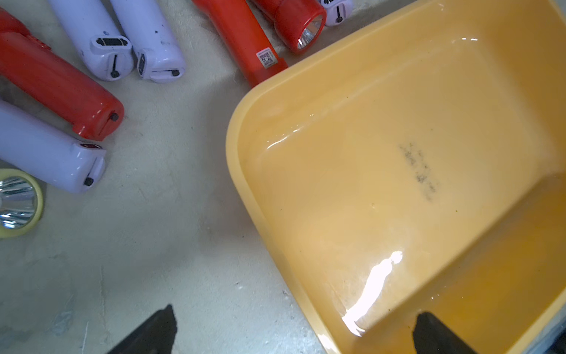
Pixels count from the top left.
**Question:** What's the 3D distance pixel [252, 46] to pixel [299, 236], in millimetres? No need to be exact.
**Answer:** 167 mm

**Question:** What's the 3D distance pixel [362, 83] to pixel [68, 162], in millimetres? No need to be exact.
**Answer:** 263 mm

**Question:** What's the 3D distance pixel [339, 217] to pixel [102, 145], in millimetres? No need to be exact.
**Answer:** 218 mm

